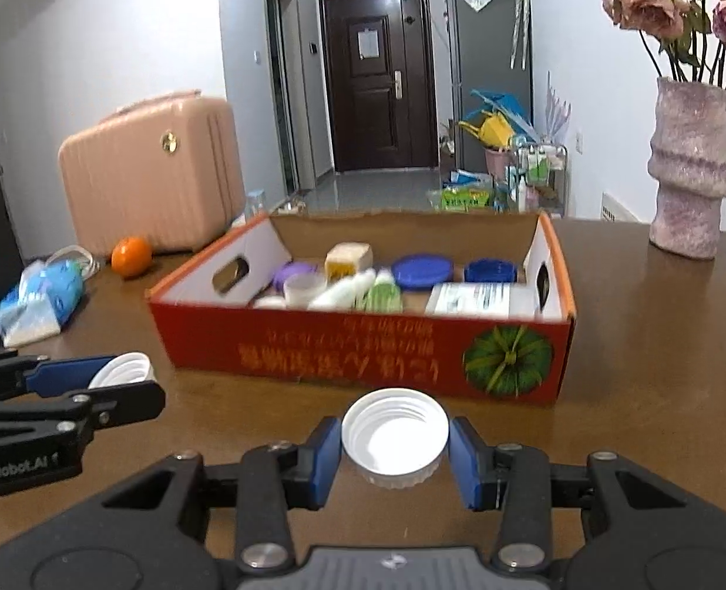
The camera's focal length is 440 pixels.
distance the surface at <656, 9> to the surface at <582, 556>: 45 cm
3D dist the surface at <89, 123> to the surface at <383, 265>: 340 cm
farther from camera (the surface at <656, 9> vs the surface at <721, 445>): the surface at <656, 9>
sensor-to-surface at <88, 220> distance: 63 cm
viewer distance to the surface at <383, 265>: 50 cm
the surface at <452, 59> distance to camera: 268 cm
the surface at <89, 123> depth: 274 cm
